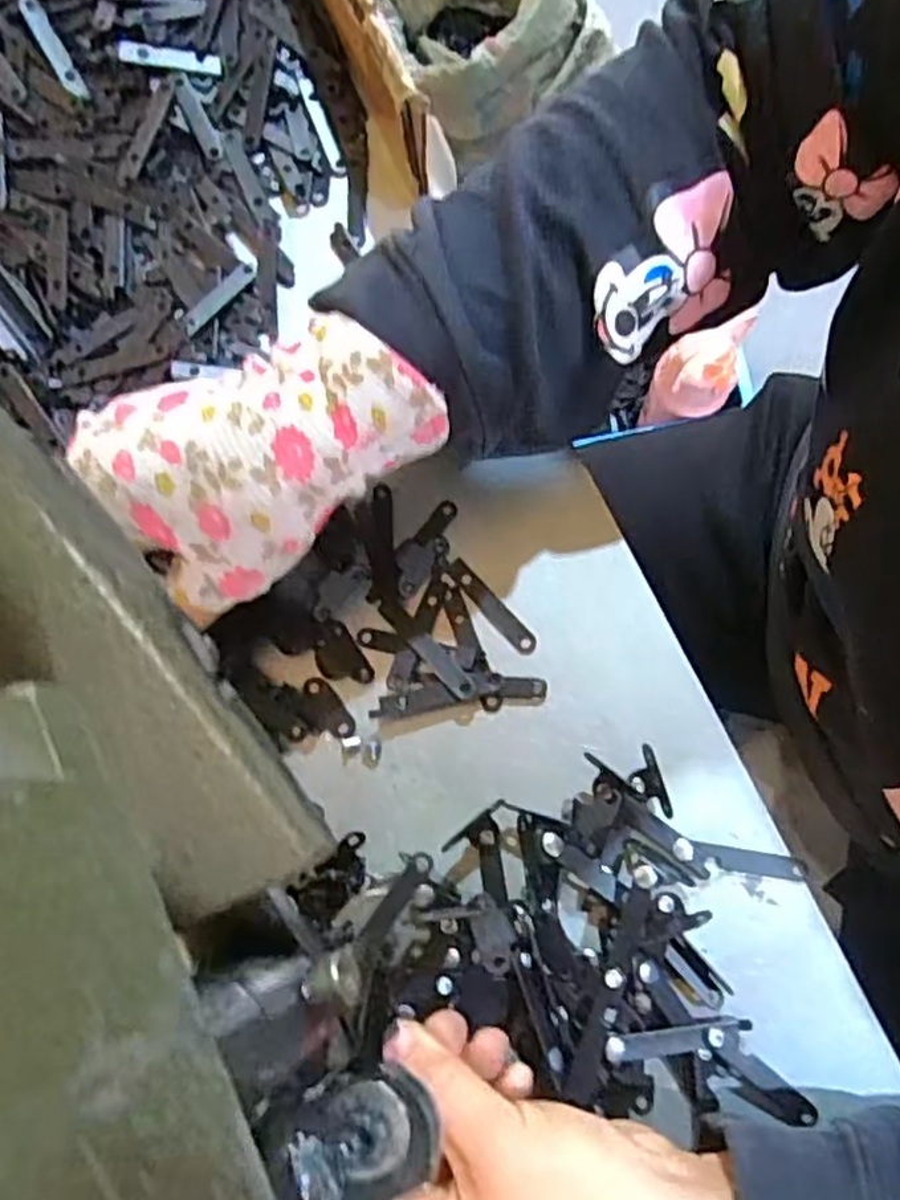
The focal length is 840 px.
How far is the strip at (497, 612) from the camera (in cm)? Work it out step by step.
Endpoints: (448, 562), (533, 652)
Actual size: about 5.1 cm
Size in pixels = sqrt((533 - 448)^2 + (652 - 562)^2) = 124 px
Distance = focal length * actual size / size in pixels = 840 * 5.1 / 124 = 34.5 cm
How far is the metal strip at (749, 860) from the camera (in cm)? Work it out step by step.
Endpoints: (679, 847), (803, 866)
Actual size: about 4.8 cm
Size in pixels = sqrt((803 - 679)^2 + (866 - 847)^2) = 125 px
Distance = focal length * actual size / size in pixels = 840 * 4.8 / 125 = 32.3 cm
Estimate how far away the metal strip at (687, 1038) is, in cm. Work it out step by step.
Endpoints: (605, 1053), (751, 1027)
Actual size: about 5.4 cm
Size in pixels = sqrt((751 - 605)^2 + (1053 - 1027)^2) = 148 px
Distance = focal length * actual size / size in pixels = 840 * 5.4 / 148 = 30.6 cm
